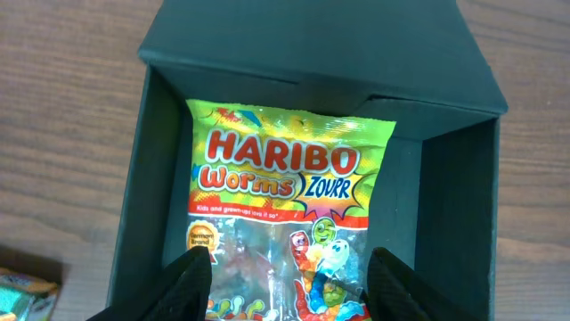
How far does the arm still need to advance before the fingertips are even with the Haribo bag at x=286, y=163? Close to 10.8 cm.
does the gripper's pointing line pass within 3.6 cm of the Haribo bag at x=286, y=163 Yes.
